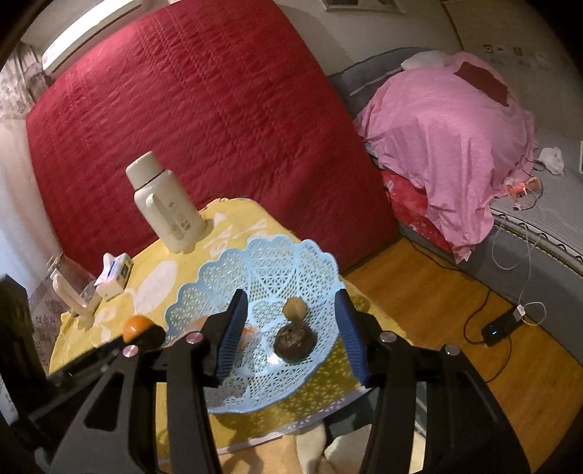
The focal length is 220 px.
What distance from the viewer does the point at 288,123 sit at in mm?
991

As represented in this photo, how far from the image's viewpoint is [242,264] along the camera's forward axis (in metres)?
0.302

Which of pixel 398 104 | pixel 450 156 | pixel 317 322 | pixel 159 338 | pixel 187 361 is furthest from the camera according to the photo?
pixel 398 104

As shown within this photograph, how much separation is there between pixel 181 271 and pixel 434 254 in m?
1.185

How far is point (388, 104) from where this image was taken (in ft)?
3.472

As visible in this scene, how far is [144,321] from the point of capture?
0.149 meters

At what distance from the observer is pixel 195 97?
85.6 centimetres

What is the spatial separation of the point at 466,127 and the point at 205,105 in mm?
1143

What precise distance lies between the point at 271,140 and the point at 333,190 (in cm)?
39.9

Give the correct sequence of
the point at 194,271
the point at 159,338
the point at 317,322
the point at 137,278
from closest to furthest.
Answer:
the point at 159,338
the point at 317,322
the point at 194,271
the point at 137,278

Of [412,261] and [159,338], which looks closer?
[159,338]

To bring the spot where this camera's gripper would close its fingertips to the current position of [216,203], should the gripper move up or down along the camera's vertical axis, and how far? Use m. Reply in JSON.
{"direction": "up", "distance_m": 0.142}

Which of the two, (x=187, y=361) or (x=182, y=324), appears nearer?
(x=187, y=361)

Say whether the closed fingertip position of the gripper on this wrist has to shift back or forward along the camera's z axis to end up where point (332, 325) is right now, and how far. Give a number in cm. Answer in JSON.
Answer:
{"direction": "forward", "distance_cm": 6.0}

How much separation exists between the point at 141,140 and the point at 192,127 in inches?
10.59

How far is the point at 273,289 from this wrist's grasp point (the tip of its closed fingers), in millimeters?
160

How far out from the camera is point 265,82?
91.9 cm

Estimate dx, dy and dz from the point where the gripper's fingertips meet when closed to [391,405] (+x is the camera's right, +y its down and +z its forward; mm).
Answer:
(28, 10, -84)

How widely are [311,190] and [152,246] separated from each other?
0.764 meters

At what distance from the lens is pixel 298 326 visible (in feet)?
0.668

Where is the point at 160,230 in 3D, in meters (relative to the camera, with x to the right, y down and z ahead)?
(-0.311, -0.021, 0.479)

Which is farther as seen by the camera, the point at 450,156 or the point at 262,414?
the point at 450,156

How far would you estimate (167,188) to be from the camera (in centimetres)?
45.0

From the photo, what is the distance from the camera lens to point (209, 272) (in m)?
0.295

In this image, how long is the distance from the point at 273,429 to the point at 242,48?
4.512 ft

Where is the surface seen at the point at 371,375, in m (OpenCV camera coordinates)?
(0.028, 0.047, 0.063)

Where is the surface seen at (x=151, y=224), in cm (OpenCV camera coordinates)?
(-33.7, -3.6, 47.5)
